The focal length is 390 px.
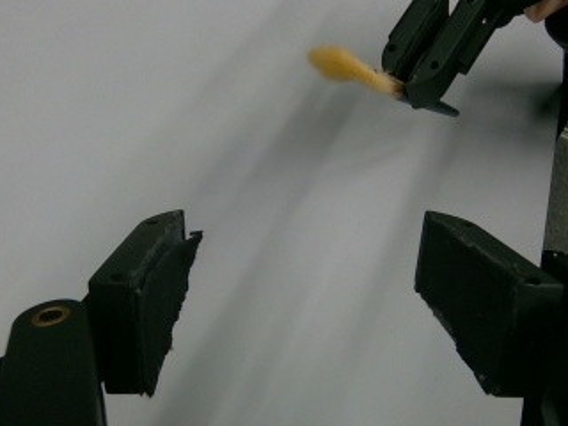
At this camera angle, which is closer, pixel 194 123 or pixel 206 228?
pixel 206 228

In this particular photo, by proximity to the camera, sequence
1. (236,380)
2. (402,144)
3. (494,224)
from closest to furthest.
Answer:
1. (236,380)
2. (494,224)
3. (402,144)

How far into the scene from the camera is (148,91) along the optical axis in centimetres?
27.1

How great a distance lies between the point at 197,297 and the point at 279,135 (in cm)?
12.5

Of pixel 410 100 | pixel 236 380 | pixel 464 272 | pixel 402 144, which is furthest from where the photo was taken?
pixel 402 144

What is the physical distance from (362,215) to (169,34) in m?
0.210

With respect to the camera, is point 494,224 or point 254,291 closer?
point 254,291

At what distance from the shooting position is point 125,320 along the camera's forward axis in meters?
0.067

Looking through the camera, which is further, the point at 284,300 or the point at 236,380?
the point at 284,300

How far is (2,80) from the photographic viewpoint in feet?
0.846

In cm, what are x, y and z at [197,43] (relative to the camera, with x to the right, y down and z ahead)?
(-6.9, -13.5, 30.2)

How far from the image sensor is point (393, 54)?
0.512ft

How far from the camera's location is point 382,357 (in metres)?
0.203

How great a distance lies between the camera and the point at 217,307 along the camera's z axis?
204 millimetres

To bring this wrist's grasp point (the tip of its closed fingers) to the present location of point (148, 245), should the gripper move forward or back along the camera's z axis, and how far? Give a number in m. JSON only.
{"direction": "back", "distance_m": 0.033}

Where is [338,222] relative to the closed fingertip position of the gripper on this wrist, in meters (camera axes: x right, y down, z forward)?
(0.027, 0.000, 0.127)

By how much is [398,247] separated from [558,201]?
120.6cm

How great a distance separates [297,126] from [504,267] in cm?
21.4

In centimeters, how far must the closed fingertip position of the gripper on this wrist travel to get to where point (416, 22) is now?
10.2

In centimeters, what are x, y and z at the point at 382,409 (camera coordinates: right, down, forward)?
(4.8, 9.7, 19.1)

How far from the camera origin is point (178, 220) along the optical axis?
0.096 meters

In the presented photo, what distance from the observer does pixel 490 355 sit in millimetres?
76

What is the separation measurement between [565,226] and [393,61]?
124.6 cm

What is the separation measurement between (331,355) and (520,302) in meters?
0.144

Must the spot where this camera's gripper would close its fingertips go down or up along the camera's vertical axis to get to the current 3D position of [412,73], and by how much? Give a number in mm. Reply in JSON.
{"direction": "up", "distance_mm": 61}

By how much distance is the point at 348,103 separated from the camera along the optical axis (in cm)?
29.2

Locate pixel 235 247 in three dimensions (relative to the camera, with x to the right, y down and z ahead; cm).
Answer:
(-2.8, 2.0, 22.2)
